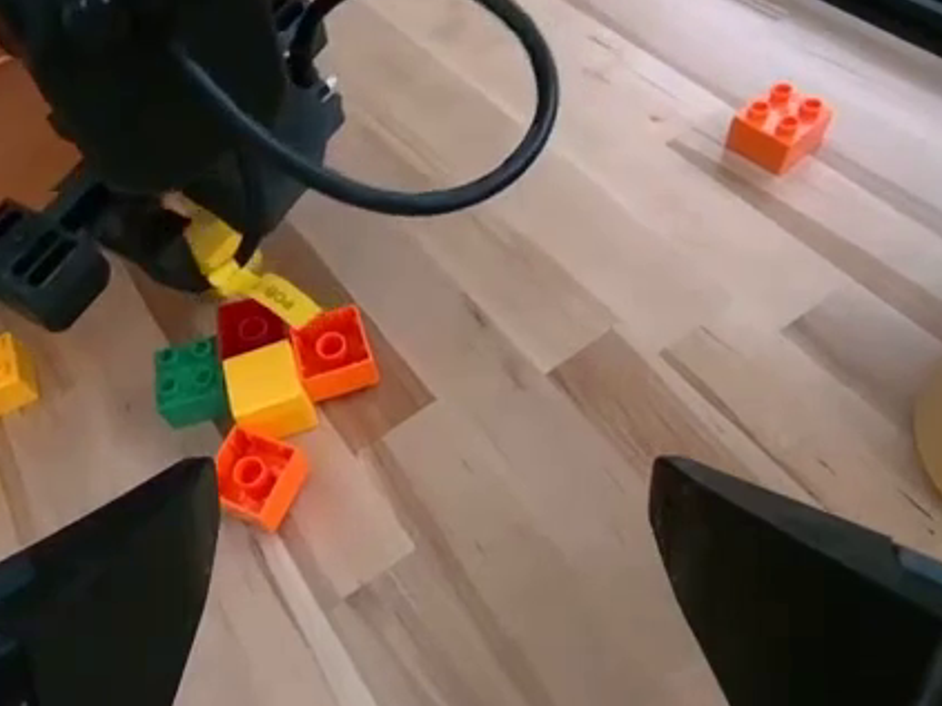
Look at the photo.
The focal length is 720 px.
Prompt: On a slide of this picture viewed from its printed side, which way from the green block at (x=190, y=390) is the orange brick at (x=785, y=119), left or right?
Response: right

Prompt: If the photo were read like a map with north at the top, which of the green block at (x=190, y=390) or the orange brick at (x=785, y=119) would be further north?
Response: the orange brick

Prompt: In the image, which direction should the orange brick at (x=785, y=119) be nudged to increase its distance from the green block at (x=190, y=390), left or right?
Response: right

